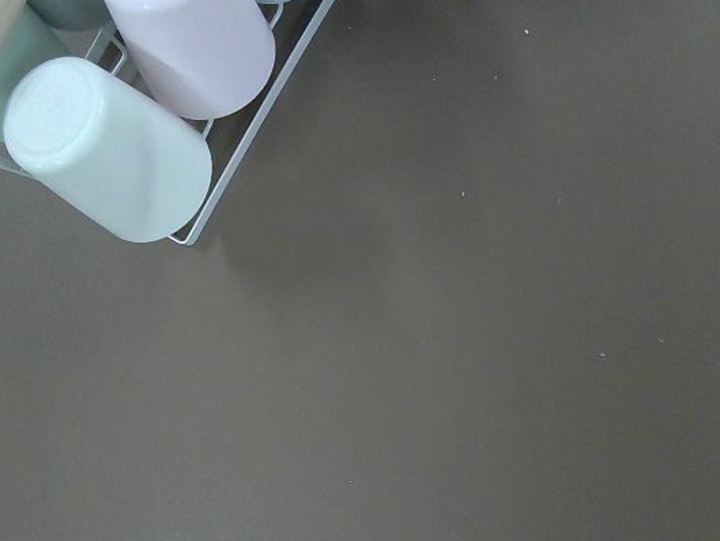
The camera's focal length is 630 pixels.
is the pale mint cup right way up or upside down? Upside down
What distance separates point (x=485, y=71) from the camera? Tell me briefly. Depth: 42.0 centimetres.
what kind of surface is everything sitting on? Plain dark grey-brown flat surface
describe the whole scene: A wire rack holding several pastel cups, including a pale mint one and a pale lavender one, is cut off at the top left of the view. The rest is a bare, dark grey-brown surface with a few tiny light specks scattered on it.
